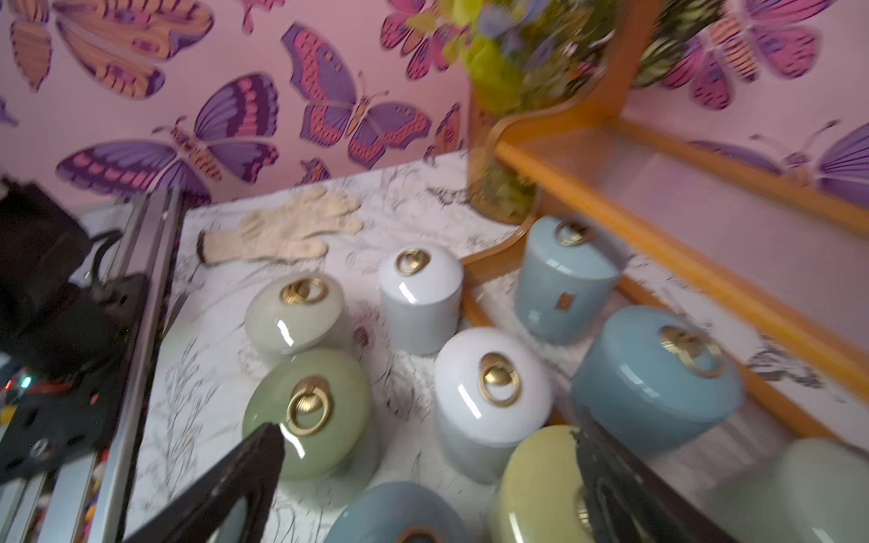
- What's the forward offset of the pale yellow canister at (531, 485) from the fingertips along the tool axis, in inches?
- About 1.0 inches.
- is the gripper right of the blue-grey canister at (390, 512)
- Yes.
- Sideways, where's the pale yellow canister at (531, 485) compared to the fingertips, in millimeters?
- 49 millimeters to the right.
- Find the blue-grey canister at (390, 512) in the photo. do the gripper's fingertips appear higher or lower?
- Higher.
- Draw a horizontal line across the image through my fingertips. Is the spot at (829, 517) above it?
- No.
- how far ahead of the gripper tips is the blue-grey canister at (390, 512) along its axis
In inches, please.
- About 0.6 inches.
